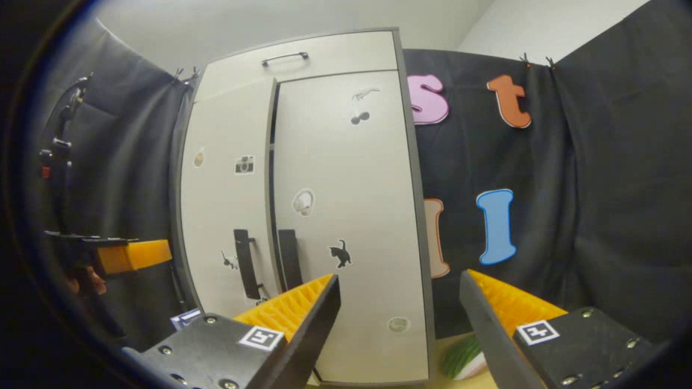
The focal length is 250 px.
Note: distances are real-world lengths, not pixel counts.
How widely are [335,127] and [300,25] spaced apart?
6.343 ft

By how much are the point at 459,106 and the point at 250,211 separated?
83.7cm

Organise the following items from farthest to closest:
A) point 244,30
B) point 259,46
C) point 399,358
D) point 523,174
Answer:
point 244,30
point 523,174
point 259,46
point 399,358

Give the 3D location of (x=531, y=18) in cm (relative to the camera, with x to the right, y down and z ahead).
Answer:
(108.8, -127.1, 74.9)

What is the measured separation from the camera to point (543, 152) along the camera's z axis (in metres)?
0.712

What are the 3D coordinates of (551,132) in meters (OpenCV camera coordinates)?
(0.856, -0.291, 0.702)

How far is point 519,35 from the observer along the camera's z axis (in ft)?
3.035

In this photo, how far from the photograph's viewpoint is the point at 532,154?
2.411ft

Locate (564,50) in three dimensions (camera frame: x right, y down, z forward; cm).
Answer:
(107.1, -84.5, 61.1)

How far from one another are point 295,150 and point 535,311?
45.1 centimetres

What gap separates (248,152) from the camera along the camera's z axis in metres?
0.416

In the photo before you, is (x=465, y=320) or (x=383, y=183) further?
(x=465, y=320)

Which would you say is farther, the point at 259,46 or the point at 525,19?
the point at 525,19

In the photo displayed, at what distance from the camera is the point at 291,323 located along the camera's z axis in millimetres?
96

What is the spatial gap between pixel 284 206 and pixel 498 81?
3.367 feet

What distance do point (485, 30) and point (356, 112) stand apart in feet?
6.386

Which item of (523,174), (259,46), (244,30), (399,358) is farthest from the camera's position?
(244,30)

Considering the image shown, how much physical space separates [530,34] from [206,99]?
5.647 feet

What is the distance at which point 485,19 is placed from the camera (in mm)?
1242

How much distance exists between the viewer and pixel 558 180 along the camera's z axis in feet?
2.230

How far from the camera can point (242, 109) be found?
43.1cm

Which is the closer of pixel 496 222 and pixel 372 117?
pixel 372 117

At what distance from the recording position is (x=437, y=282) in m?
0.789
